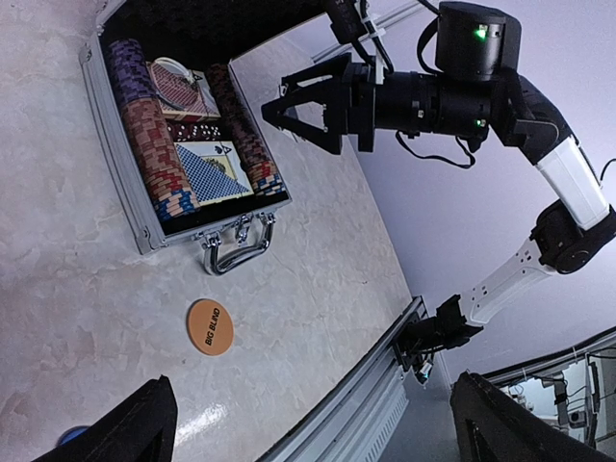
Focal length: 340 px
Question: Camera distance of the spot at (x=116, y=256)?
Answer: Approximately 0.224 meters

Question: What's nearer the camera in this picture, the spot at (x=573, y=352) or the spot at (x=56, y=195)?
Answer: The spot at (x=56, y=195)

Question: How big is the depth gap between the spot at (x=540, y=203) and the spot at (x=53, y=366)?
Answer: Approximately 0.535 meters

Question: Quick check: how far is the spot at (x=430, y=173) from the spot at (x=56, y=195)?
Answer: Approximately 0.807 meters

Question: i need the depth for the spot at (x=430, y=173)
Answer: Approximately 0.824 meters

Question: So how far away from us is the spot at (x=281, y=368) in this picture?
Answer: Approximately 0.326 meters

